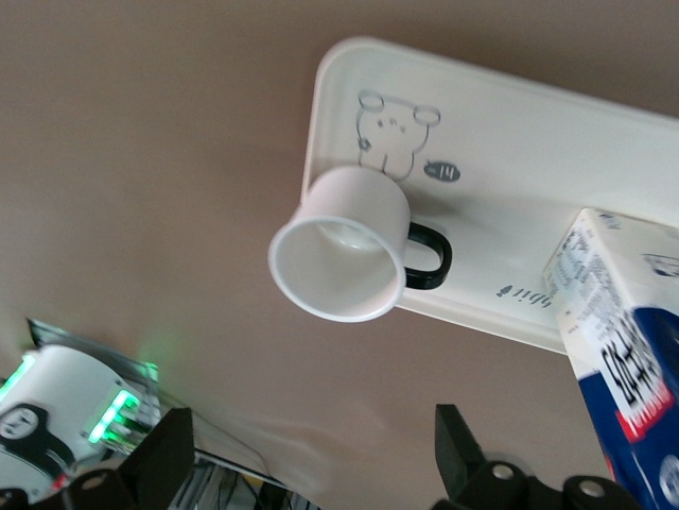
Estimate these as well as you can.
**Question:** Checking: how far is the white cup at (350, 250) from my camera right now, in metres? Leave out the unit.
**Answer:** 0.376

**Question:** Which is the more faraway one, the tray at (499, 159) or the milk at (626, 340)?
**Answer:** tray

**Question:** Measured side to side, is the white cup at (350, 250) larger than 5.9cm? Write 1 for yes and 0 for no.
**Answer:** 1

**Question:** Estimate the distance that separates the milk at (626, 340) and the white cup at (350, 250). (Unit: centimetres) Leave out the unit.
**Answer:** 21.8

